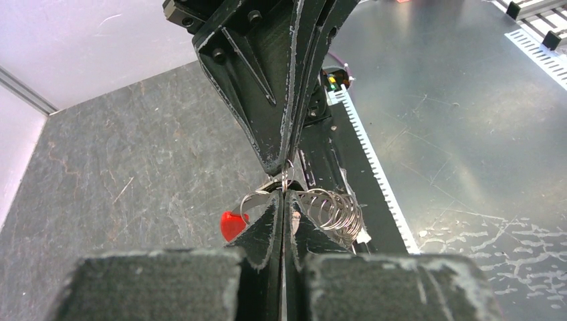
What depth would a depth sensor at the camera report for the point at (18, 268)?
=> 579 millimetres
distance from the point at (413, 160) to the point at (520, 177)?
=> 151 millimetres
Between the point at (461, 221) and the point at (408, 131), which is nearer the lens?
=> The point at (461, 221)
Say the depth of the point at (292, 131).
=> 152 millimetres
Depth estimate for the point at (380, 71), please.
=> 615 millimetres
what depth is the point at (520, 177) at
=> 430 millimetres
